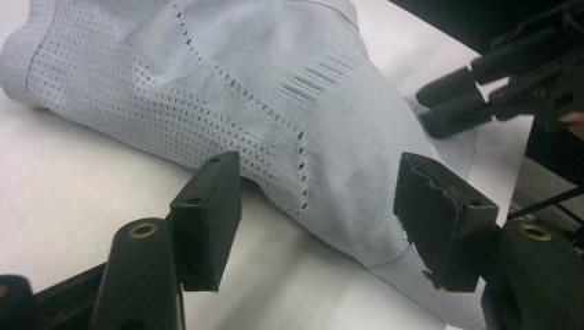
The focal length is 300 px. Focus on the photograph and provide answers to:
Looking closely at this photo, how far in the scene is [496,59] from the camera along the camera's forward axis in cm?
21.1

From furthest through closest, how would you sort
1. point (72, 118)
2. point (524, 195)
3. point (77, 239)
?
point (524, 195), point (72, 118), point (77, 239)

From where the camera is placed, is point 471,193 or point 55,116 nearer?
point 471,193

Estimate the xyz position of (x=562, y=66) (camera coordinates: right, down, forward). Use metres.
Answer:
(0.151, -0.055, 0.166)

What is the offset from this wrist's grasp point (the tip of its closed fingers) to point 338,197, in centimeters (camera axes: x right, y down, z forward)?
(1.3, 0.8, 3.4)

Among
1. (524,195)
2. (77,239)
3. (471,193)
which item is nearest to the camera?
(471,193)

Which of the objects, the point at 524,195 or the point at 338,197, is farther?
the point at 524,195

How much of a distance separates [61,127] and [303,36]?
146 millimetres

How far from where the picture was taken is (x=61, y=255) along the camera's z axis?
132mm

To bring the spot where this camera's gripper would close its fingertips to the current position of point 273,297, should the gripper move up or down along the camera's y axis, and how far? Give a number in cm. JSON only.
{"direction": "down", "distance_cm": 5.7}

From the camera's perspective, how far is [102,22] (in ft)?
0.500

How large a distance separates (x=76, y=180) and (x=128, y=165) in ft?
0.082

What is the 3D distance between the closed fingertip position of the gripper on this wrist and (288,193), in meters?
0.042

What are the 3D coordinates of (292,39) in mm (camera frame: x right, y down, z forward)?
(0, -69, 162)

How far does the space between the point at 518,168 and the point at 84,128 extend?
32.8 cm

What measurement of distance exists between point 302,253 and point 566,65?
0.180 m

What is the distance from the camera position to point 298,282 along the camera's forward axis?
152 mm

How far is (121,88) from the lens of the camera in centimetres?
15.0

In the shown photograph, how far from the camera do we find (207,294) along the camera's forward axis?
0.452 feet

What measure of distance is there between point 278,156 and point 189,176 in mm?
56

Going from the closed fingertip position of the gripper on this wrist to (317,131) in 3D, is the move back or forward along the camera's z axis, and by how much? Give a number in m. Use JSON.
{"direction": "forward", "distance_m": 0.036}

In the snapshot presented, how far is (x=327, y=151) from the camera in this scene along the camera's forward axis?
5.87 inches

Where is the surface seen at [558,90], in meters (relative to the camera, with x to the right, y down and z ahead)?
(0.144, -0.041, 0.160)

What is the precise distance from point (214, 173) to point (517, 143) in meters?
0.304

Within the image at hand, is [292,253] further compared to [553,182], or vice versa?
[553,182]

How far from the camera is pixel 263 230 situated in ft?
0.535

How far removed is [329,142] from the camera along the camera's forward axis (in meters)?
0.149
